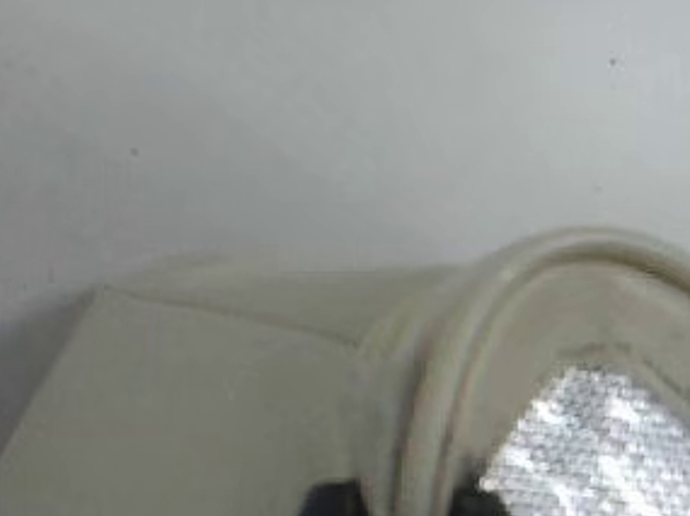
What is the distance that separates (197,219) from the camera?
26.8cm

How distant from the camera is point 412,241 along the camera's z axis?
0.286 metres

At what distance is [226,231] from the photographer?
270mm

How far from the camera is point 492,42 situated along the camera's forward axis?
0.299 meters

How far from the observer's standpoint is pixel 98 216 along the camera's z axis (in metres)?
0.260

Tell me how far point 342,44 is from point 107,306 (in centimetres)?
8.5

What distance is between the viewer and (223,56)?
10.79 inches

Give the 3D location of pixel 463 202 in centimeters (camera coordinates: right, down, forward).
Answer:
(2.9, -1.4, 29.2)

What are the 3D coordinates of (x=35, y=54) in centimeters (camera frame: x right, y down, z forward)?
(-6.7, -4.4, 26.0)

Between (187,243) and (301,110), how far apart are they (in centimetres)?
4.2

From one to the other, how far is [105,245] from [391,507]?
16.0cm

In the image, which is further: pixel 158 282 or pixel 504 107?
pixel 504 107

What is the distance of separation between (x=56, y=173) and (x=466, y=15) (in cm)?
10.9

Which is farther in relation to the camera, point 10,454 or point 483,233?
point 483,233

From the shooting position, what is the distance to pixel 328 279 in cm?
26.6

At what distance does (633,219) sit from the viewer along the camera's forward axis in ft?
1.014

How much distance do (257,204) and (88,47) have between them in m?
0.051

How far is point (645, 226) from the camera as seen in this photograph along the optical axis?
310 mm

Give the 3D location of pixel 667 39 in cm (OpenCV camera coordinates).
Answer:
(8.7, -5.9, 31.8)

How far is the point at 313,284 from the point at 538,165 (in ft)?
0.245
